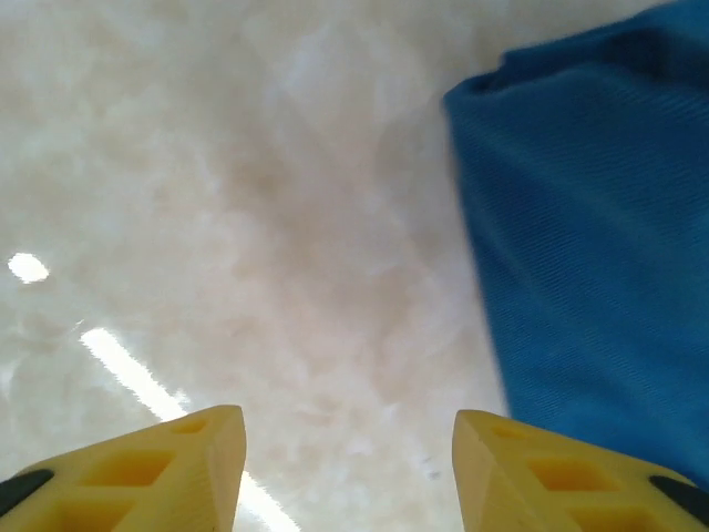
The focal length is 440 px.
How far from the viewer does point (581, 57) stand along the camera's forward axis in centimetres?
17.3

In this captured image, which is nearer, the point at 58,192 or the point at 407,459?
the point at 58,192

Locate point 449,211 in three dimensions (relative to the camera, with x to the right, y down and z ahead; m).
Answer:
(0.046, -0.026, 0.196)

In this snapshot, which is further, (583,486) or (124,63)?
(124,63)

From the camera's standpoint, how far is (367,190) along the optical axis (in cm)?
18.6

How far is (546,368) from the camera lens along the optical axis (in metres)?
0.19

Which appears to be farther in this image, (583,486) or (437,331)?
(437,331)

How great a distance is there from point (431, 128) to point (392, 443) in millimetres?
146

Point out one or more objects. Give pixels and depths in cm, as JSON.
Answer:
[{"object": "counter", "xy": [222, 222], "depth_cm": 17.6}]

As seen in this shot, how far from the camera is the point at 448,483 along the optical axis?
8.55 inches

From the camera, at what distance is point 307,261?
186mm

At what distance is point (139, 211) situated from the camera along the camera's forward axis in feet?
0.55

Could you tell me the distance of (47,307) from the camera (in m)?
0.17

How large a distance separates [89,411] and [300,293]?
0.323 feet

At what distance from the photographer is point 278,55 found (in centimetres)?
17.1

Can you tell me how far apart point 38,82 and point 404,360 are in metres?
0.18

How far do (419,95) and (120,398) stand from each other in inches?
6.99

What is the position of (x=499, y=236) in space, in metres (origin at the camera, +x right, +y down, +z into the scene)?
(0.060, -0.013, 0.173)
